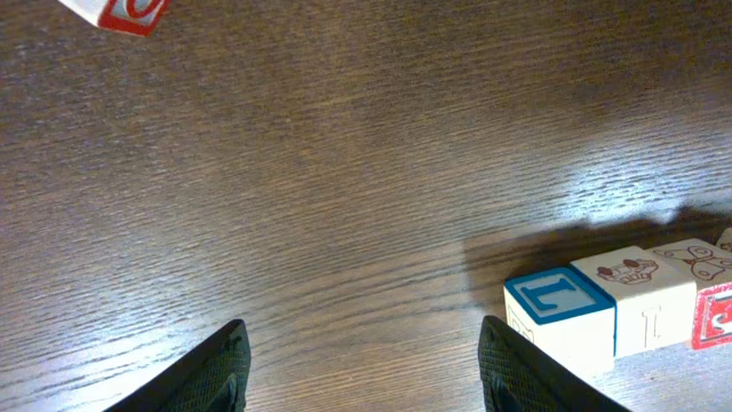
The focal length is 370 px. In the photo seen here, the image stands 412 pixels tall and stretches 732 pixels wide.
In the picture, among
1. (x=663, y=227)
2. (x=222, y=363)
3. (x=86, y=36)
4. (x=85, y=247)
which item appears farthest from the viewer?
(x=663, y=227)

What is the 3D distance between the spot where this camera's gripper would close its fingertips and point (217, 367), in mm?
36

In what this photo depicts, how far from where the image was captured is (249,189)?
139mm

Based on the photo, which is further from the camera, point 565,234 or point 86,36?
point 565,234

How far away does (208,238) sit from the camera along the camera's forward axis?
0.144 m

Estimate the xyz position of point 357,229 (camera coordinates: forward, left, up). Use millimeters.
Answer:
(149, 4, -9)

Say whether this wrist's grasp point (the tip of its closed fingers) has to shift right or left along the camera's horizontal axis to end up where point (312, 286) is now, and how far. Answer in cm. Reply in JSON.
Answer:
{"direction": "left", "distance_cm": 2.2}

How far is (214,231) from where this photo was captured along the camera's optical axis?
14.3 centimetres

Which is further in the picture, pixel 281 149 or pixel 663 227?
pixel 663 227

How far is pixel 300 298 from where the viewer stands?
0.513 ft

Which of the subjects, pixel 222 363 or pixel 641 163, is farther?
pixel 641 163

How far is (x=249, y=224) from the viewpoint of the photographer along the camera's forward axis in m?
0.143

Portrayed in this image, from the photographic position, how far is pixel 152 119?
0.418ft

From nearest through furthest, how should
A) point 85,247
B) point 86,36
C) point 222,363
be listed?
point 222,363
point 86,36
point 85,247

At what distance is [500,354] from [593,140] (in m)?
0.106

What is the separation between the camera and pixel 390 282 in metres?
0.158

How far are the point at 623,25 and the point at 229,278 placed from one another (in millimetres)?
177

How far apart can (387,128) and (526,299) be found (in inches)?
3.46

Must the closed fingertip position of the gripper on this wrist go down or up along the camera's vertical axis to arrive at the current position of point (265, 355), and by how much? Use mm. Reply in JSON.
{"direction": "down", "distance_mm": 32}

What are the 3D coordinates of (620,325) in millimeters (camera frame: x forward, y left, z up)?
(138, -95, -45)

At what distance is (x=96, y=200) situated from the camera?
0.442ft

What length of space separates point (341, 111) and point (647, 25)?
0.115 m

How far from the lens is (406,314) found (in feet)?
0.538

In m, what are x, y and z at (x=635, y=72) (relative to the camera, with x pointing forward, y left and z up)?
(0.138, -0.101, 0.050)

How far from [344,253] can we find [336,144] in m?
0.044

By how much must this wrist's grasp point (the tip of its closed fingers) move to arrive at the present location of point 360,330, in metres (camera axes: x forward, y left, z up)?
(0.070, 0.002, -0.021)
